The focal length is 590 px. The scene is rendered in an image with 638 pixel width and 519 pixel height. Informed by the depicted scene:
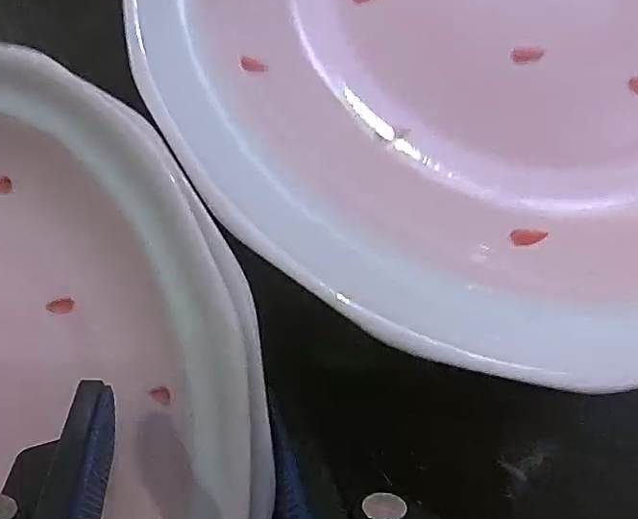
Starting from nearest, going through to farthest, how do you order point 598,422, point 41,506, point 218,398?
point 41,506 < point 218,398 < point 598,422

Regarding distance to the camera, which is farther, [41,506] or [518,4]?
[518,4]

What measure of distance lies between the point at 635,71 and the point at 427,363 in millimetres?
87

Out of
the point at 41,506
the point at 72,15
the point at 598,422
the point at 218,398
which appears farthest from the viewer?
the point at 72,15

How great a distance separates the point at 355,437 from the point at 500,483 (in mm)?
35

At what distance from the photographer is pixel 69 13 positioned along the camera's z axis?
0.162 meters

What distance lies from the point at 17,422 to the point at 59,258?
4.3 centimetres

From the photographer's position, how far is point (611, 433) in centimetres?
11.9

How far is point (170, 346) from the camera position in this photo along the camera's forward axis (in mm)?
113

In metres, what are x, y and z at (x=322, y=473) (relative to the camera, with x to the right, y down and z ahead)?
(0.002, 0.034, 0.091)

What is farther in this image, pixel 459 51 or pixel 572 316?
pixel 459 51

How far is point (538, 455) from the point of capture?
4.77 inches

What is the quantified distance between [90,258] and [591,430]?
121mm

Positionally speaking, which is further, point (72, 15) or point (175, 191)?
point (72, 15)

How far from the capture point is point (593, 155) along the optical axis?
125mm

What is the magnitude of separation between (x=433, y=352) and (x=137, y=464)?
6.6 centimetres

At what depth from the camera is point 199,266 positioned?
10.4cm

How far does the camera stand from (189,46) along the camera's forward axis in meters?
0.122

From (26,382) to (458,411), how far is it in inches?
4.03

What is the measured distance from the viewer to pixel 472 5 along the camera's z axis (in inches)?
5.35

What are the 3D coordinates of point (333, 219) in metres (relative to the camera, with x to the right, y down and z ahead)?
(0.003, -0.008, 0.113)

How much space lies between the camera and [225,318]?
0.102 meters

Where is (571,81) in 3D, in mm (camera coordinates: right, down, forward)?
(62, -41, 129)
